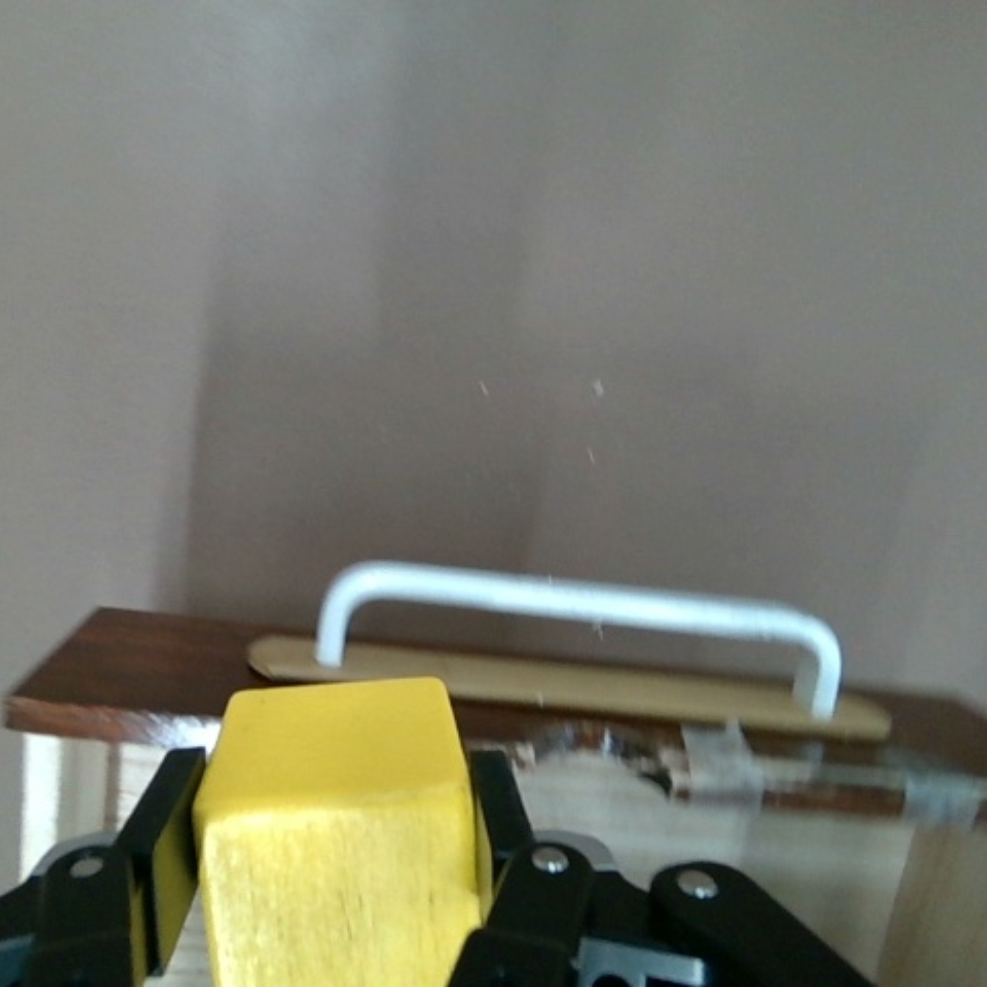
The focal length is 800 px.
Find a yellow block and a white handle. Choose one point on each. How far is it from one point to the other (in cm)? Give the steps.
Yellow block: pixel (332, 811), depth ≈ 13.1 cm
White handle: pixel (735, 617), depth ≈ 24.5 cm
Offset across the image ≈ 11.7 cm
Depth offset = 24.5 - 13.1 = 11.4 cm
Straight-line distance = √(offset across the image² + depth offset²) = √(11.7² + 11.4²) = 16.3 cm
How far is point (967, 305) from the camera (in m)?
0.374
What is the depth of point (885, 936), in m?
0.305
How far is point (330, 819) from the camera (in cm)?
13.0
